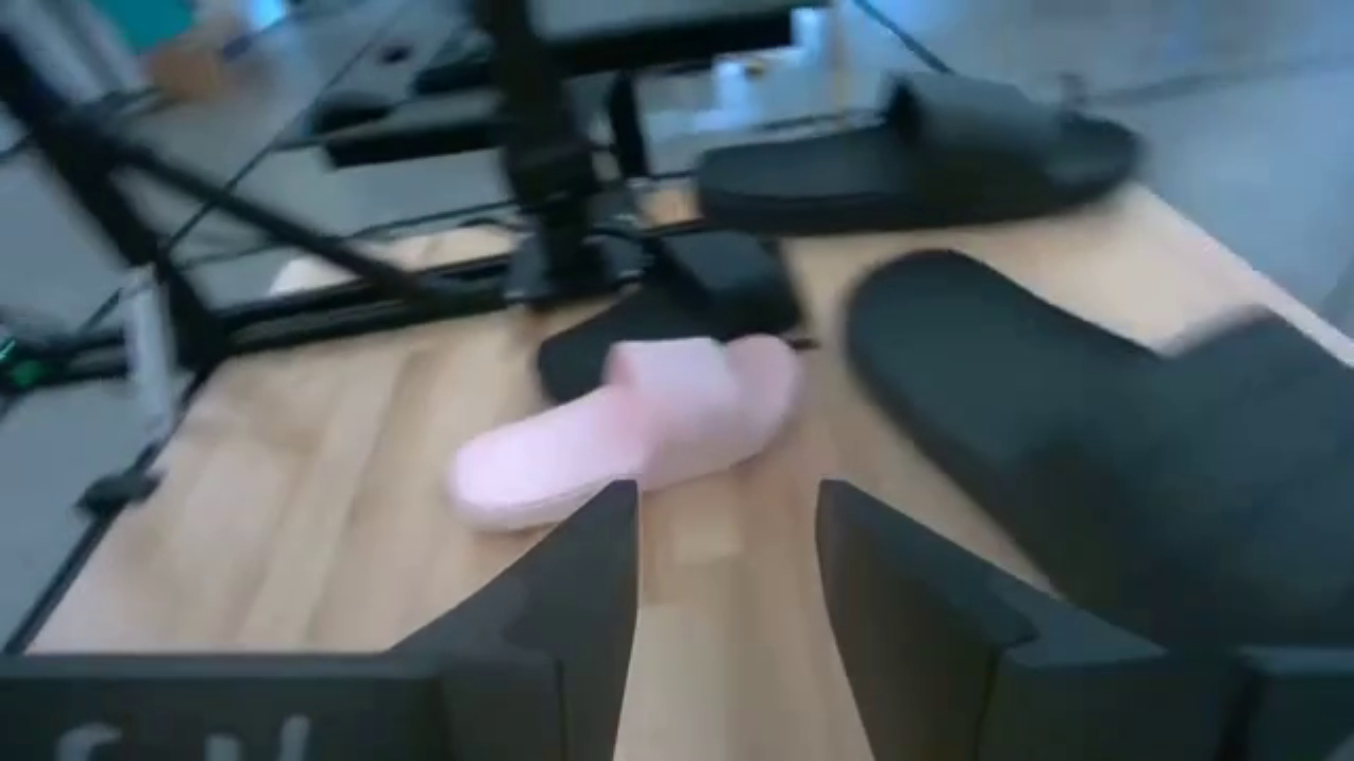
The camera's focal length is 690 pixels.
- From end to end, how long is the black slide seen at [970, 157] (cm)? Leave out the unit.
= 23
- Can you measure the black slide seen at [970, 157] to the outer pink slide seen at [692, 402] (cm)? Leave out the unit.
= 21
